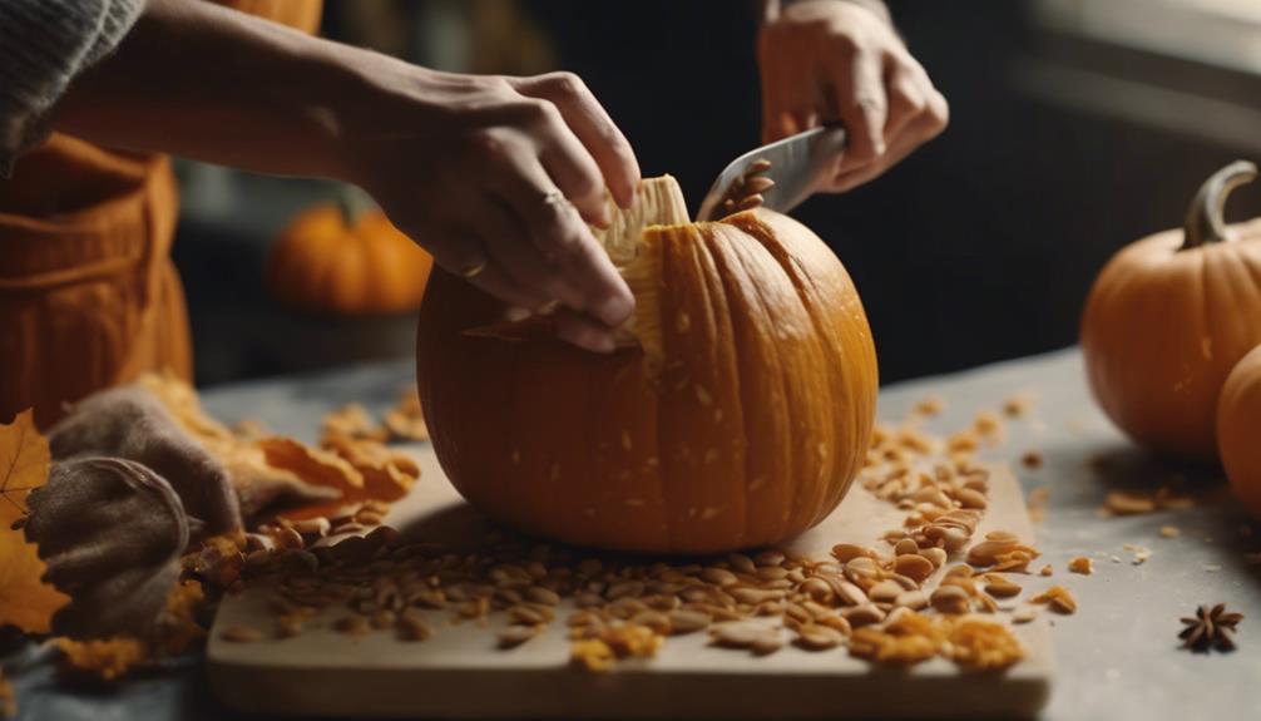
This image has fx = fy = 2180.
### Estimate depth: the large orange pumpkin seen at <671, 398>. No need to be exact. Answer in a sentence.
It's 1036 mm away.

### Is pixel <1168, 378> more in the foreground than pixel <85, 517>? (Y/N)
N

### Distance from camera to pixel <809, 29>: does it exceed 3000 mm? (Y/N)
N

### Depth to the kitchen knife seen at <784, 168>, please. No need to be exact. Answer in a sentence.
The camera is 1155 mm from the kitchen knife seen at <784, 168>.

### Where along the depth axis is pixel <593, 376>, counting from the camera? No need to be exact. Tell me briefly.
Maybe 1038 mm.

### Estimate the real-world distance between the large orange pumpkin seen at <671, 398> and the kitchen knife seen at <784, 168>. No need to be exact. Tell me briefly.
Just about 180 mm.

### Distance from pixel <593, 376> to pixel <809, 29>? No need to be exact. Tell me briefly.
Around 316 mm.

